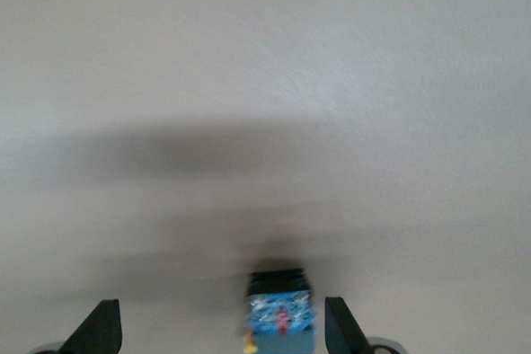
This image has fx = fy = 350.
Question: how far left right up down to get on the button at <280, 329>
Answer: right: 3 cm, then down: 2 cm

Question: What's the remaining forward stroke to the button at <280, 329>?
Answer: approx. 2 cm

